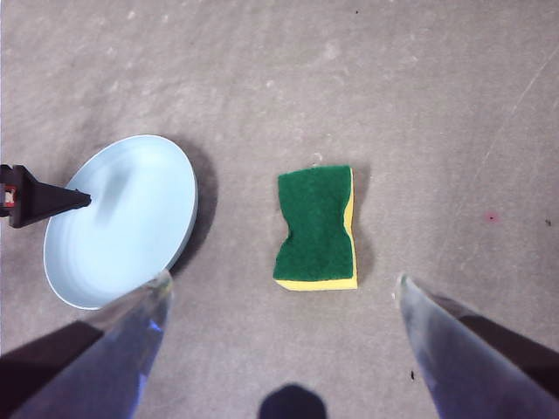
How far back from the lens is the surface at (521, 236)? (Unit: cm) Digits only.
29.1

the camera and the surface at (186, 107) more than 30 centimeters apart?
Yes.

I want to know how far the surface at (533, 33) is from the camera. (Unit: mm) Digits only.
348

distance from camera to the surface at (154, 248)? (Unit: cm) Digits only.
41.8

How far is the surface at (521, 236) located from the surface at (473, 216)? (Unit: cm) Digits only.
3.5

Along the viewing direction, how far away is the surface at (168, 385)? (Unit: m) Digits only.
0.076

